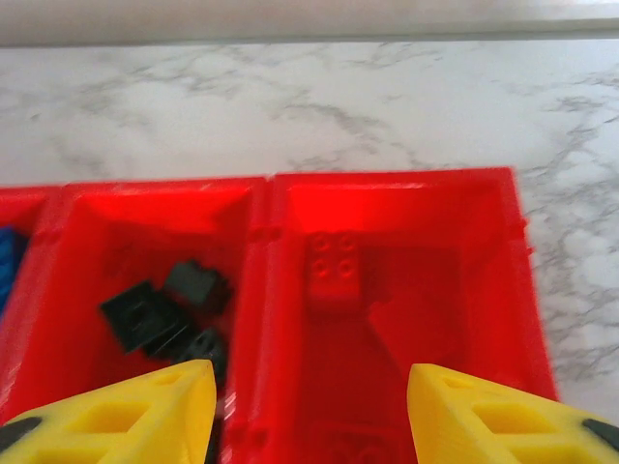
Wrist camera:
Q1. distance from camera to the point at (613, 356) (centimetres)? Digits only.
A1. 21

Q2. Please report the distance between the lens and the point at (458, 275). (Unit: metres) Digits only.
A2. 0.24

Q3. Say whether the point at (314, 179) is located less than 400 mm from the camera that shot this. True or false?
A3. true

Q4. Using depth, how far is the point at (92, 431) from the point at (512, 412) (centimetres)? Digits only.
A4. 8

